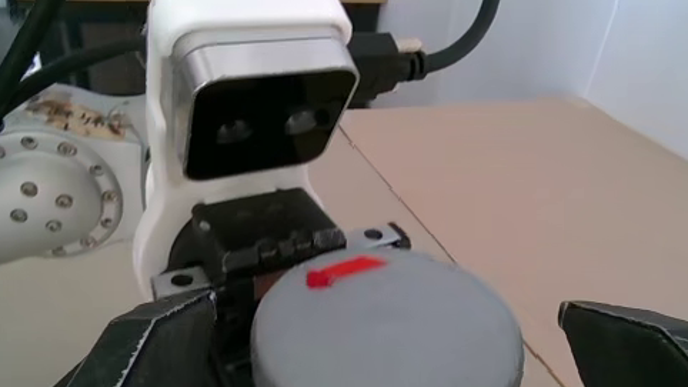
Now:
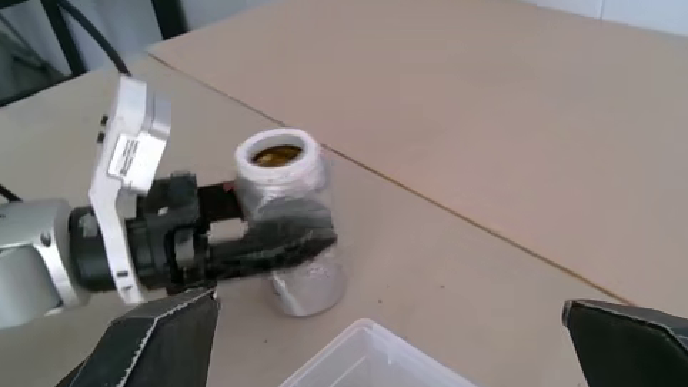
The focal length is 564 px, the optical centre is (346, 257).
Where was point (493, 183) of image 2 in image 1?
out of view
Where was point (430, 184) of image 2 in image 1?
out of view
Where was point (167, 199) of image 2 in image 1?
moved
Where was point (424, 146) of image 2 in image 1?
hidden
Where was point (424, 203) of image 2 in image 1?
out of view
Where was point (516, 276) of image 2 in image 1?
out of view
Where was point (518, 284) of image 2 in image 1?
out of view
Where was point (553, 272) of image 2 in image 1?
out of view
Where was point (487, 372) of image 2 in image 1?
out of view
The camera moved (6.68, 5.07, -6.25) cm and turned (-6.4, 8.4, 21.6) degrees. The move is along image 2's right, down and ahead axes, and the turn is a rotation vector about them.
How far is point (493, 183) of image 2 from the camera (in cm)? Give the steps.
Same point in image 1: out of view, so can't triangulate
Estimated depth ≈ 42.6 cm
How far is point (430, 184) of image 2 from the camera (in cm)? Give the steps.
Same point in image 1: out of view, so can't triangulate
Estimated depth ≈ 43.5 cm
